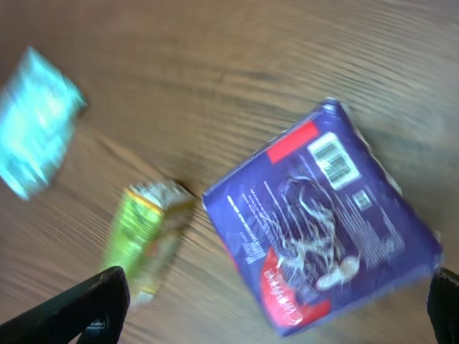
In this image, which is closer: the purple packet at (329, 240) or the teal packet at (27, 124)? purple packet
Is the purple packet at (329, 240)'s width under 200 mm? yes
